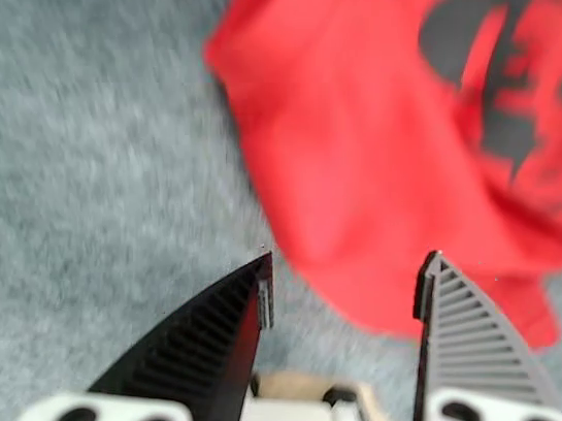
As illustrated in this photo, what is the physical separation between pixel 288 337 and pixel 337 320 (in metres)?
0.03

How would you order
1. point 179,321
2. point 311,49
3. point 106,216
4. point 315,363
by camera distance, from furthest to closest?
point 315,363, point 106,216, point 311,49, point 179,321

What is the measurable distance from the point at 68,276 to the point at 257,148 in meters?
0.11

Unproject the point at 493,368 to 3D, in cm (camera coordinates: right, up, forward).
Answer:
(3.8, -2.8, 8.3)

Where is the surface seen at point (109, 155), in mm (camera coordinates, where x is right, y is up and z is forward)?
(-72, 23, 199)

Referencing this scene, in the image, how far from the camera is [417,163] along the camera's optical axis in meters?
0.18

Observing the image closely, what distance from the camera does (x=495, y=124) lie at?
0.18 meters

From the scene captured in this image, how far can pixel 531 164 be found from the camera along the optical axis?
0.18 meters

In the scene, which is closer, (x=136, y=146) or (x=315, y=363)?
(x=136, y=146)

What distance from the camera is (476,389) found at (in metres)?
0.08

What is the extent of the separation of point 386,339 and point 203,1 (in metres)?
0.17

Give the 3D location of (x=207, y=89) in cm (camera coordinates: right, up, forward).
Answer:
(-2.9, 4.9, 18.7)

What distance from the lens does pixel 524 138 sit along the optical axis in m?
0.18

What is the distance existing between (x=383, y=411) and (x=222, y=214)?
0.441ft

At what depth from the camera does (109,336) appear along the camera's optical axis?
23.1 cm

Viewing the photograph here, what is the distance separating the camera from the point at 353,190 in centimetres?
18.5

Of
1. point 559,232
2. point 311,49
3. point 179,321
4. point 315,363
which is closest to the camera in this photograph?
point 179,321

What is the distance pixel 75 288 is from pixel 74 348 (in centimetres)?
3.4

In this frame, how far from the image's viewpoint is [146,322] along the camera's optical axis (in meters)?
0.23

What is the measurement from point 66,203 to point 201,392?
0.15m

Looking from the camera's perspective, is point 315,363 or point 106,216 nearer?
point 106,216

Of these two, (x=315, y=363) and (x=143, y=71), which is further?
(x=315, y=363)

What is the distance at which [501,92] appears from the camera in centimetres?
17.9
